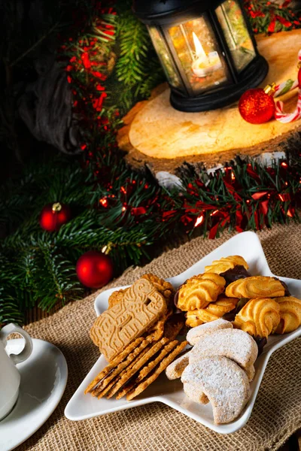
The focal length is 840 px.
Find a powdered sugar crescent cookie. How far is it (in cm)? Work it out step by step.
Location: (218, 386)
Endpoints: (190, 364), (243, 407)
Size in the image = √((243 − 190)² + (407 − 364)²) = 68 px
True size ≈ 5.6 cm
Distance from the camera = focal length × true size / size in the image = 840 × 5.6 / 68 = 69.2 cm
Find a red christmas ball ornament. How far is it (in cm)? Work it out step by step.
Location: (94, 269)
Endpoints: (76, 266), (113, 271)
Size in the image = √((113 − 76)² + (271 − 266)²) = 37 px
True size ≈ 4.1 cm
Distance from the camera = focal length × true size / size in the image = 840 × 4.1 / 37 = 93.1 cm
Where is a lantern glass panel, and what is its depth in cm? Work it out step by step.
Location: (199, 55)
Endpoints: (186, 22), (211, 88)
Size in the image = √((211 − 186)² + (88 − 22)²) = 71 px
True size ≈ 8.5 cm
Distance from the camera = focal length × true size / size in the image = 840 × 8.5 / 71 = 100.6 cm
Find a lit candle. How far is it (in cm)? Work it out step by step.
Location: (205, 60)
Endpoints: (193, 31), (210, 73)
Size in the image = √((210 − 193)² + (73 − 31)²) = 45 px
True size ≈ 5.4 cm
Distance from the camera = focal length × true size / size in the image = 840 × 5.4 / 45 = 100.8 cm
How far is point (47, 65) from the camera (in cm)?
116.6
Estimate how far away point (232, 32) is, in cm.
99.7
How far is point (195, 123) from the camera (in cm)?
102.9
